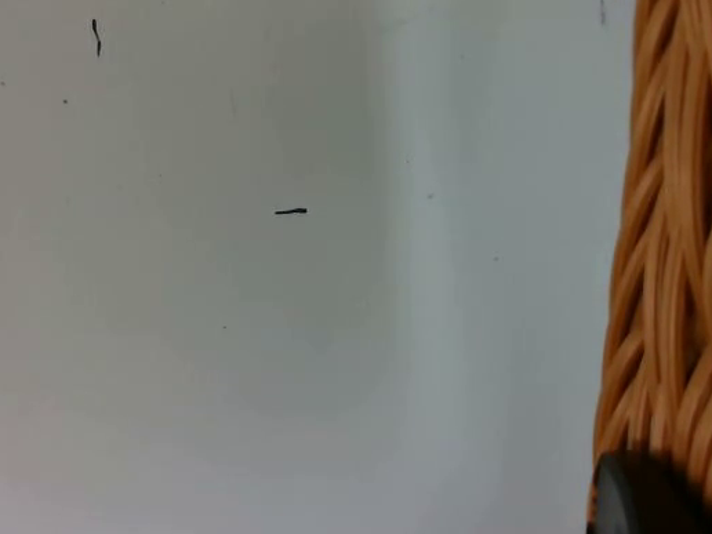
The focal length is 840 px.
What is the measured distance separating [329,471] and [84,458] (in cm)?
10.6

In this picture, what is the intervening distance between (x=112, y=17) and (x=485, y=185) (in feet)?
0.591

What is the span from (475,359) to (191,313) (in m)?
0.141

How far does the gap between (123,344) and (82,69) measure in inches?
4.22

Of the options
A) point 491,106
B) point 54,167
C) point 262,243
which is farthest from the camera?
point 491,106

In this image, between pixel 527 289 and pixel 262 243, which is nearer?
pixel 262 243

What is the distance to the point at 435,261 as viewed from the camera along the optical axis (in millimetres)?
393

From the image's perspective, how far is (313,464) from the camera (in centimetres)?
37.7

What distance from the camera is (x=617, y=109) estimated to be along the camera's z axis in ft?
1.405

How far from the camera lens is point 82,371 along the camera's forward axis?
33.3cm

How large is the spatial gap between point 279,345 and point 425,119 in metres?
0.122

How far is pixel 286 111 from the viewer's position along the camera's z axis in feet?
1.173

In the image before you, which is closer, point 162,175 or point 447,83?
point 162,175

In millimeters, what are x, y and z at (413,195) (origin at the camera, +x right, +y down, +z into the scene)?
(26, -33, 386)

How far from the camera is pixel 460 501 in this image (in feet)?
1.346

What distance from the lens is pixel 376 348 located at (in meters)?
0.385

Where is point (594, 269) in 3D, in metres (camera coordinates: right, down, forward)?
(0.121, 0.001, 0.431)

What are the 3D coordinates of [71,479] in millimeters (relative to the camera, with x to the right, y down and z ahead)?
(-112, 84, 335)

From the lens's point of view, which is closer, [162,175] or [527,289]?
[162,175]

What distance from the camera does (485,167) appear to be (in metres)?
0.400

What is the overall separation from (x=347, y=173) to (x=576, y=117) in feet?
0.412

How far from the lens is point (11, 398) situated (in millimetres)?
323

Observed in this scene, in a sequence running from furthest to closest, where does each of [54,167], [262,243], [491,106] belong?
[491,106], [262,243], [54,167]
